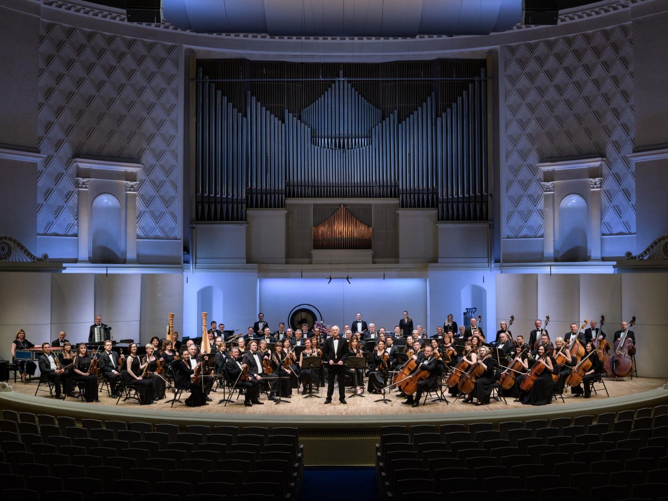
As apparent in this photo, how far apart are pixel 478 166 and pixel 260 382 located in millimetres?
9342

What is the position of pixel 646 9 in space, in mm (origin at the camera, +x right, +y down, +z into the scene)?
(7237, -5591, 15466)

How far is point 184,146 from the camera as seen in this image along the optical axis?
17.8 metres

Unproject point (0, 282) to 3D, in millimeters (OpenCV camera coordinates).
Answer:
(-6917, 663, 13801)

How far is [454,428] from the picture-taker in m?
8.35

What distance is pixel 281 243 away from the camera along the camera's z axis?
18010 mm

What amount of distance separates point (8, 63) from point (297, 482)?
493 inches

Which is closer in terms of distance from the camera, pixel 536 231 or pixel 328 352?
pixel 328 352

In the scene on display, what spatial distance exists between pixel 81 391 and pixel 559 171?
12292 millimetres

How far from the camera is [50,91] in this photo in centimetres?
1581

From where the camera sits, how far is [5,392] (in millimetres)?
11174

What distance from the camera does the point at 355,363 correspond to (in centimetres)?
1138

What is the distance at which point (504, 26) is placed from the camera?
17.4 meters

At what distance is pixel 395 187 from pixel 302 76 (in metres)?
4.05

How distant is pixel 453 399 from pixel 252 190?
8630 millimetres

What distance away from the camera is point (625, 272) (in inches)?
580

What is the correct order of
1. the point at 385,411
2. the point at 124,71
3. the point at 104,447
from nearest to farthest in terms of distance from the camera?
1. the point at 104,447
2. the point at 385,411
3. the point at 124,71

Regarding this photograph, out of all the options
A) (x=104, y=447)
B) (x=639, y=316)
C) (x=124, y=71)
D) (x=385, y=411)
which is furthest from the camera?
(x=124, y=71)

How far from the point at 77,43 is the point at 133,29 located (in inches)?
57.0

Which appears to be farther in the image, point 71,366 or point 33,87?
point 33,87

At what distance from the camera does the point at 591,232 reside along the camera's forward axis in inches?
646

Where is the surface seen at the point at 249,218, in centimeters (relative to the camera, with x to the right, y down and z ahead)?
(-229, -86, 1802)
